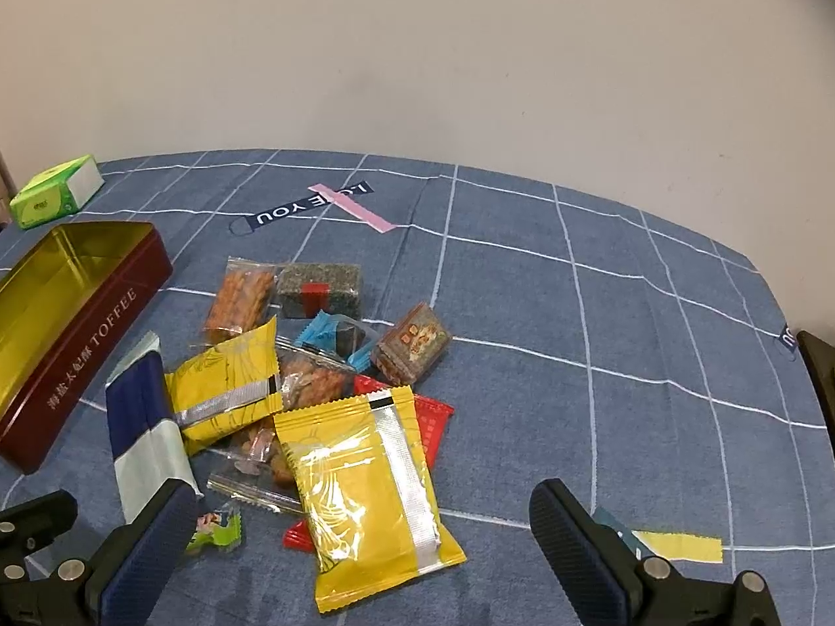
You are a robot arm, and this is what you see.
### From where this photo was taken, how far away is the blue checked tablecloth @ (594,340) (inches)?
It's 11.0 inches away.

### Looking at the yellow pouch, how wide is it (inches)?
I'd estimate 2.4 inches.

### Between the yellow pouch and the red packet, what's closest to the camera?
the yellow pouch

